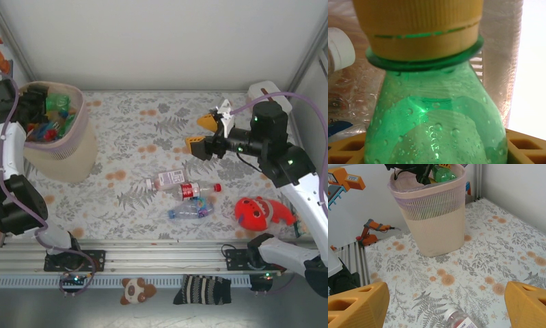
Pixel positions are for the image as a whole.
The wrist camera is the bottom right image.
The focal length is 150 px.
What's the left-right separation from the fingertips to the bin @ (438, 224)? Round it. 0.03 m to the left
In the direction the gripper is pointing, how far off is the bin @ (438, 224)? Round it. Around 0.41 m
